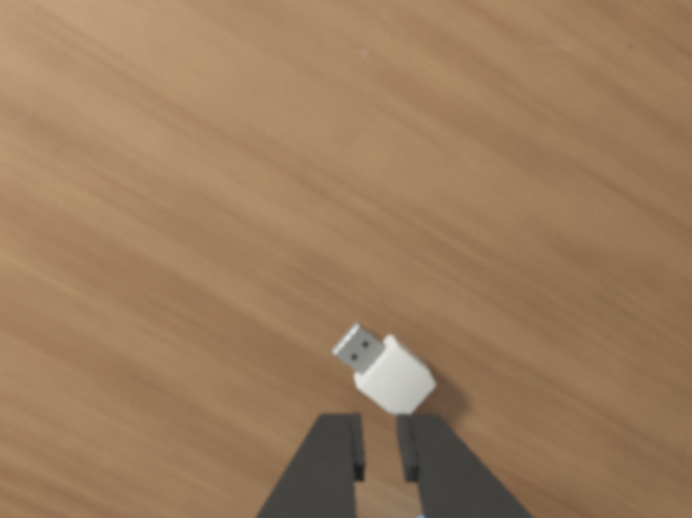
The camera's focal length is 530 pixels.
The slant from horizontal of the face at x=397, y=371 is 0°.
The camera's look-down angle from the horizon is 78°.
